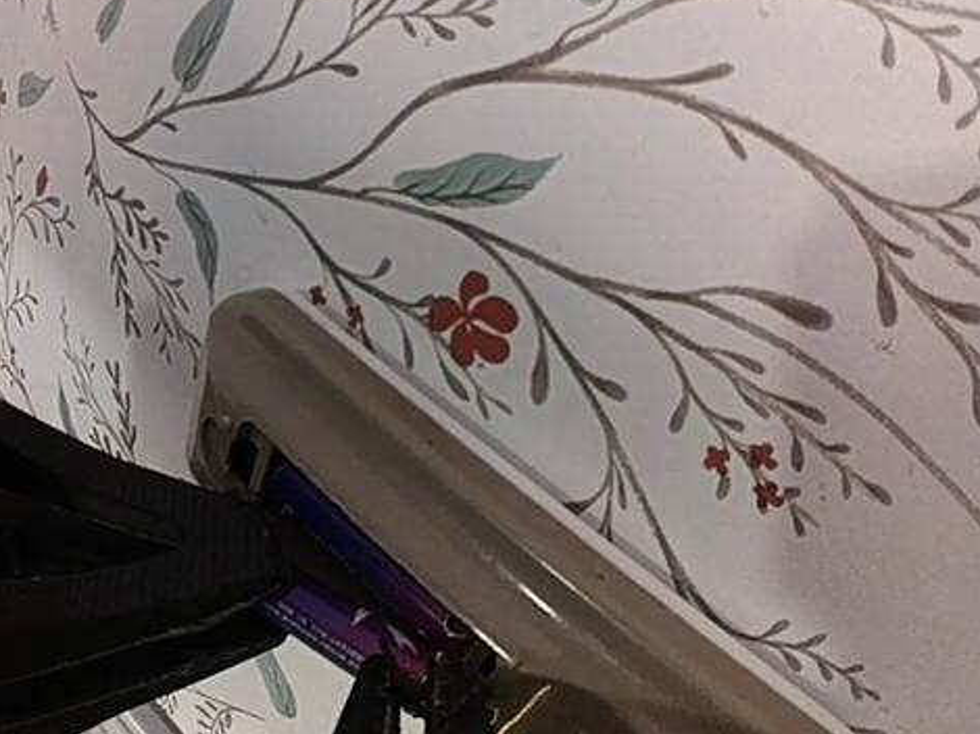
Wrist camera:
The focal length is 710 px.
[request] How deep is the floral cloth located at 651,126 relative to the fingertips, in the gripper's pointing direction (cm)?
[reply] That'd be 2.7 centimetres.
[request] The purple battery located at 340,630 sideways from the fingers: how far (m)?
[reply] 0.011 metres to the left, roughly.
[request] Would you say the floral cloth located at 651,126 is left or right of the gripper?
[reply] I'd say right.
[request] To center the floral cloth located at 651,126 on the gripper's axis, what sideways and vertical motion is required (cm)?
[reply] Shift 3.2 centimetres to the right and 7.2 centimetres up.
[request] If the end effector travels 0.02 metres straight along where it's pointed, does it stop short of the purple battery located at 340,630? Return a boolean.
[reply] false
